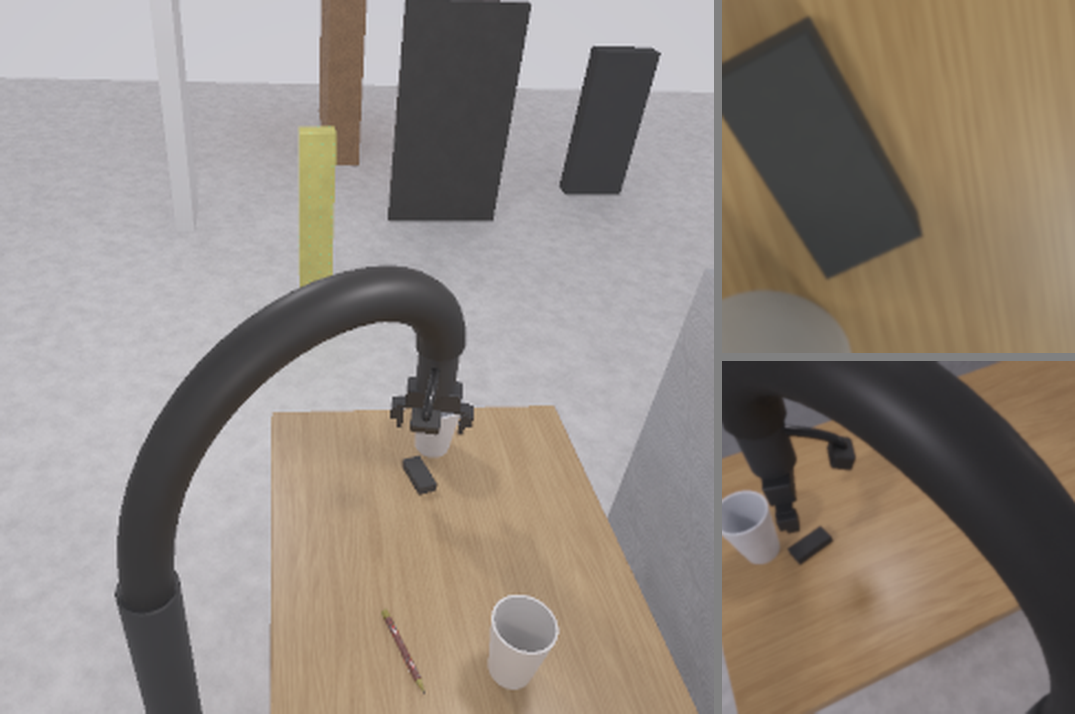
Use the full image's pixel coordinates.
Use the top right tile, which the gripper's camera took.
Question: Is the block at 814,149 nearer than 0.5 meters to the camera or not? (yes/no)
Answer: Yes

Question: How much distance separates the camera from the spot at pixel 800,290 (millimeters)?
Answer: 235 millimeters

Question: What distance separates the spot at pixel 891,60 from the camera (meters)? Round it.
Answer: 0.20 meters

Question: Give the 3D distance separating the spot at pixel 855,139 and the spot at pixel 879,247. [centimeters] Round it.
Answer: 4 centimeters

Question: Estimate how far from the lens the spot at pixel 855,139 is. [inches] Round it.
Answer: 8 inches

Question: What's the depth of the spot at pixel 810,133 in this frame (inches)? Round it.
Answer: 8 inches

